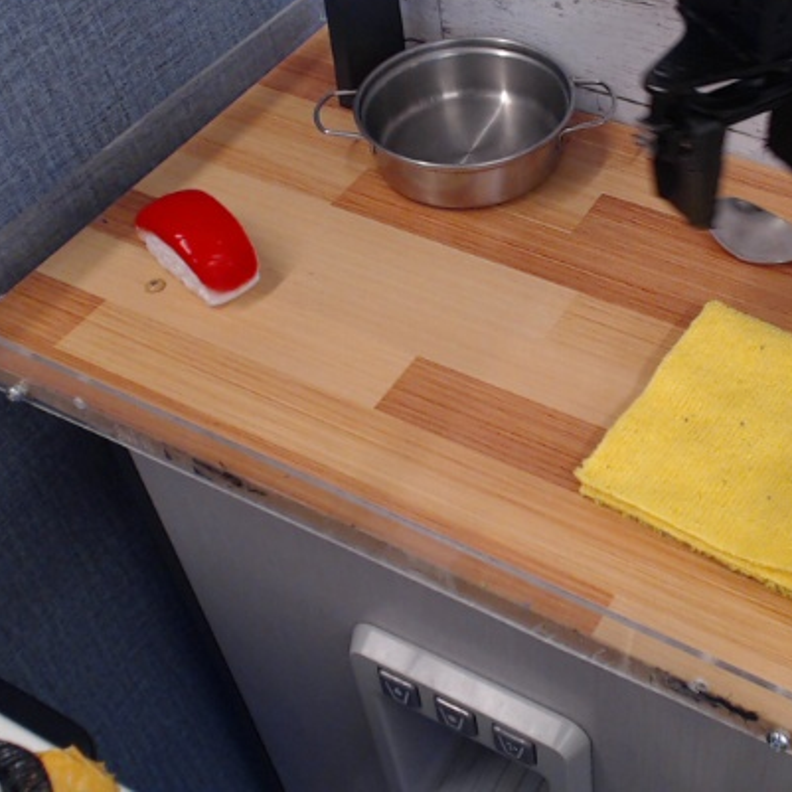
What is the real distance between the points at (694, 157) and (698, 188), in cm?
1.5
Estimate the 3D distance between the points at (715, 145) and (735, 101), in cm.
1.9
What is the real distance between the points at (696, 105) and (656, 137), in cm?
1.7
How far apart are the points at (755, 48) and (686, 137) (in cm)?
3.6
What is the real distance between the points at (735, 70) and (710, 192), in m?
0.05
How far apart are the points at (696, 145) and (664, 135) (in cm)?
1.1
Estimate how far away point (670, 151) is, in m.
0.41
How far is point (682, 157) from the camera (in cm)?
40.4
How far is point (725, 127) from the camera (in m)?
0.40
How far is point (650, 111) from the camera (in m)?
0.39
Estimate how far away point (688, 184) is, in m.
0.41
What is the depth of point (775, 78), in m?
0.42
